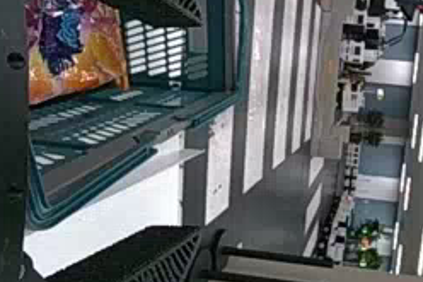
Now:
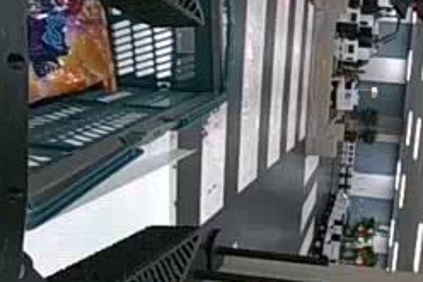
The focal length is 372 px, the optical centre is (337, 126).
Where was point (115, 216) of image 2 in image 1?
[124, 215]
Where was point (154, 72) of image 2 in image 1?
[166, 71]
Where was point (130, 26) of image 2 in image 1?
[143, 25]
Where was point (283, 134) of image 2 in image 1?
[289, 134]
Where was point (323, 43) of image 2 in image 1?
[329, 45]
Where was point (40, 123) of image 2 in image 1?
[53, 121]
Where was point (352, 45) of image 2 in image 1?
[358, 47]
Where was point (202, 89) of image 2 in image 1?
[213, 89]
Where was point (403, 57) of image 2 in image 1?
[409, 59]
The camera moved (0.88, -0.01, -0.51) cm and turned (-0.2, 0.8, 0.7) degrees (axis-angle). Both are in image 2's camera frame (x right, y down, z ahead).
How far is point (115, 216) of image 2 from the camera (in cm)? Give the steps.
In image 1: (124, 215)
Lens distortion: small
Without the rotation = (124, 215) rotated by (0.2, -0.8, -0.7) degrees = (118, 217)
Parallax in x = 118 − 115 = 3 px, too small to triangulate
Estimated depth ≈ 50.3 cm
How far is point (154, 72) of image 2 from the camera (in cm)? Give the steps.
In image 1: (166, 71)
Lens distortion: small
Without the rotation = (166, 71) rotated by (0.2, -0.8, -0.7) degrees = (159, 71)
Parallax in x = 159 − 154 = 5 px, too small to triangulate
Estimated depth ≈ 45.4 cm
